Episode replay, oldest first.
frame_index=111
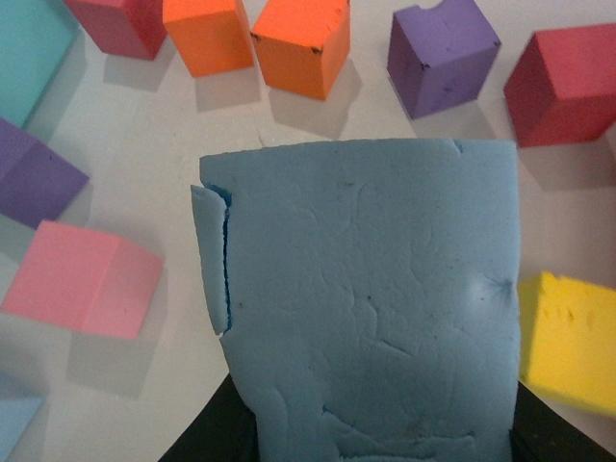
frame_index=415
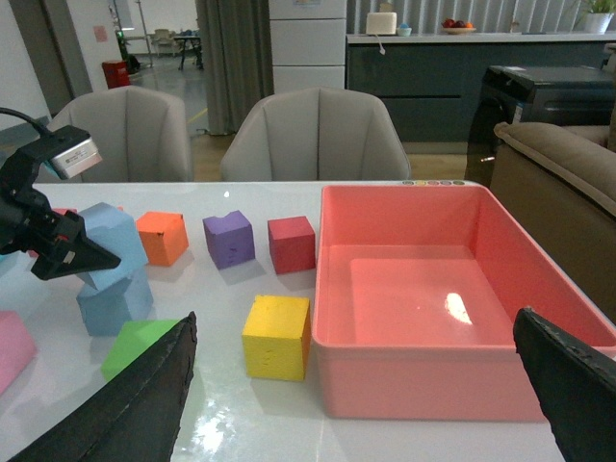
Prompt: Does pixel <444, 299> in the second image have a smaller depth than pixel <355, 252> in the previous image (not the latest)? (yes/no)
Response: no

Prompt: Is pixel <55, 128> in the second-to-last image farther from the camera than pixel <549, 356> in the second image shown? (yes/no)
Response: yes

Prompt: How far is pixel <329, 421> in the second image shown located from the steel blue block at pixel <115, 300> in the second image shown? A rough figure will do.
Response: 269mm

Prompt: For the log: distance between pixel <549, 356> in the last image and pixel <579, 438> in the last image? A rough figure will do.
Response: 16mm

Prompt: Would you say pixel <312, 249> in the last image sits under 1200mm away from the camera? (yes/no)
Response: yes

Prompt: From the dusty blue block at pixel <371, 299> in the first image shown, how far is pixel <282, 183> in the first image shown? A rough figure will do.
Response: 25mm

